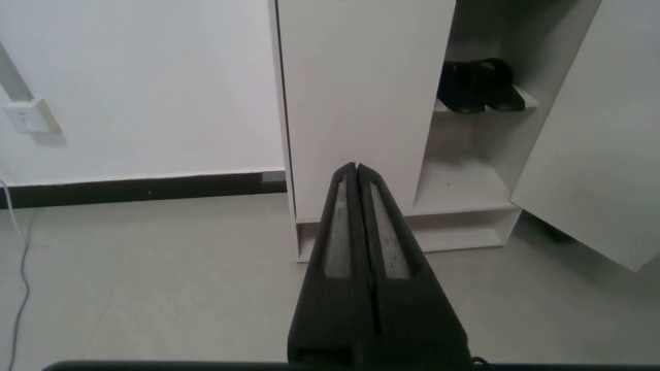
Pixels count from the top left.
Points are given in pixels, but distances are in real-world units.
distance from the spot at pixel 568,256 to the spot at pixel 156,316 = 0.952 m.
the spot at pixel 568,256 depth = 0.807 m.
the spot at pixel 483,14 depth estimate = 0.712 m.
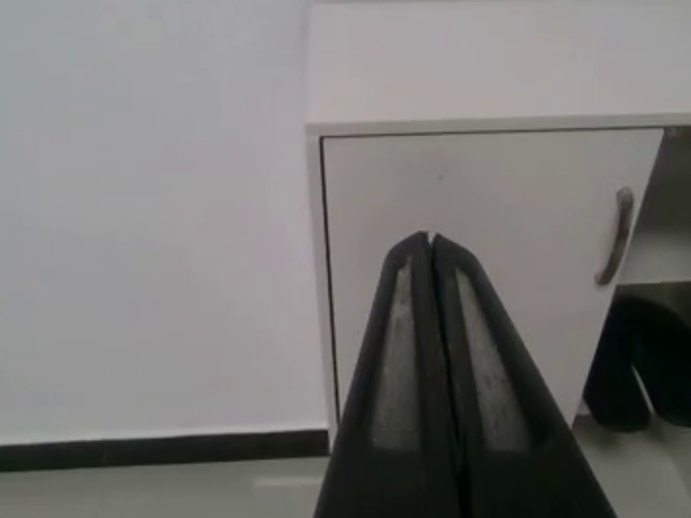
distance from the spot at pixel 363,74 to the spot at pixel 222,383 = 0.635 m.
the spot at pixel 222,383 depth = 0.974 m.
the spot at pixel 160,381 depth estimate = 0.965 m.
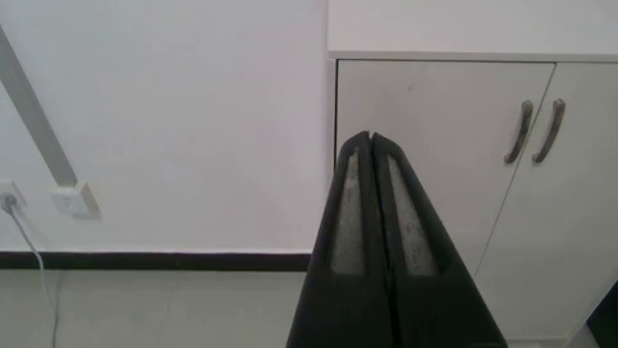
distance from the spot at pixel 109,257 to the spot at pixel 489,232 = 0.938 m.
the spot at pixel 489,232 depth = 0.625 m.
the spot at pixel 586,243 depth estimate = 0.626 m.
